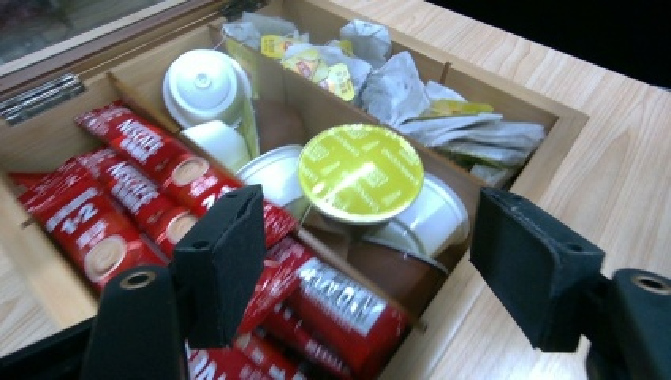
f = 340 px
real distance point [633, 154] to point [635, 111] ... 5.6 centimetres
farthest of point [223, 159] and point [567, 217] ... point [567, 217]
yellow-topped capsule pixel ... [361, 171]
